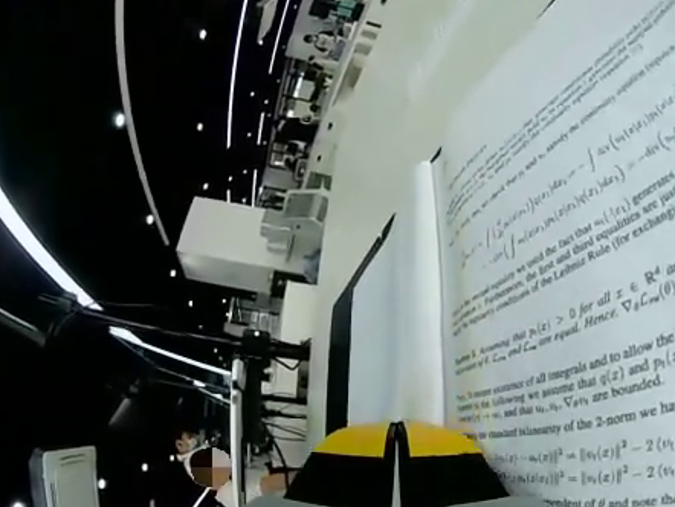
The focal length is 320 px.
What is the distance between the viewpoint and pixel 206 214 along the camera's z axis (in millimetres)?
4619

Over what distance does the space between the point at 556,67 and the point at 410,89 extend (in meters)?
0.24

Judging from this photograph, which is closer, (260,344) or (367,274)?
(367,274)

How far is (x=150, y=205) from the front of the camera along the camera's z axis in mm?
3493

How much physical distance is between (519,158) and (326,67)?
597.8 centimetres

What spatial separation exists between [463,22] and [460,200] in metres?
0.18

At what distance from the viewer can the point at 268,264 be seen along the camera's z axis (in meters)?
4.32

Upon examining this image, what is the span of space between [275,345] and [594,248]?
0.67m

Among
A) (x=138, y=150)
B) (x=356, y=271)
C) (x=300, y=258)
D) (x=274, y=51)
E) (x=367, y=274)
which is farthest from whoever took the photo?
(x=274, y=51)

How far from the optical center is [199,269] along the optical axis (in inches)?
183.47

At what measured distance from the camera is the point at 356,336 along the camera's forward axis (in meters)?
0.28

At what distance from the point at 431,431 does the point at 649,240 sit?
0.09 meters

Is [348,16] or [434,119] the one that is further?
[348,16]

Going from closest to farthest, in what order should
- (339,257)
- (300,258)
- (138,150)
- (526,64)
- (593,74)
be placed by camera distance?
(593,74) < (526,64) < (339,257) < (138,150) < (300,258)

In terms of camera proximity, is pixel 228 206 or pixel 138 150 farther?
pixel 228 206

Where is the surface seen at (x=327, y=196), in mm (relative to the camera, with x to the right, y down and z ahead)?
(-105, -564, 3154)

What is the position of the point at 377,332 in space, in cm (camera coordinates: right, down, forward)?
(2.8, 5.5, 22.0)

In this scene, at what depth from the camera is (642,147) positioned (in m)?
0.05

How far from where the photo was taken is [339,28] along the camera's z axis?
4603 millimetres

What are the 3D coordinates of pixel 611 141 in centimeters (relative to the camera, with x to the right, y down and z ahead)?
(6.6, -3.1, 5.5)

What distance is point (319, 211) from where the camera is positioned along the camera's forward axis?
3322 millimetres

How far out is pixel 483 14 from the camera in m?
0.16

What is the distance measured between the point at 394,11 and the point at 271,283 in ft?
14.13
